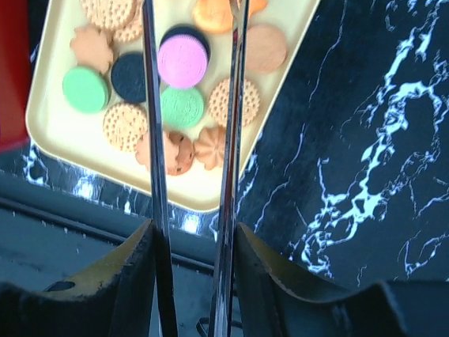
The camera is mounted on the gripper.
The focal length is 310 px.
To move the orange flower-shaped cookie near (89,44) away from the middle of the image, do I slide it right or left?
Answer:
left
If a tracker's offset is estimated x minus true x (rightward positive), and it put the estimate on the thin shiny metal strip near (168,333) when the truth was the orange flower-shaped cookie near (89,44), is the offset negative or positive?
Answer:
positive
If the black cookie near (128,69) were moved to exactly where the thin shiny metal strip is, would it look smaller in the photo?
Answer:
no
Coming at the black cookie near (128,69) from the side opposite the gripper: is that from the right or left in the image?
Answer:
left
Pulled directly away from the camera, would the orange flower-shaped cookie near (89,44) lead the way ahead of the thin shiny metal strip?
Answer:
yes
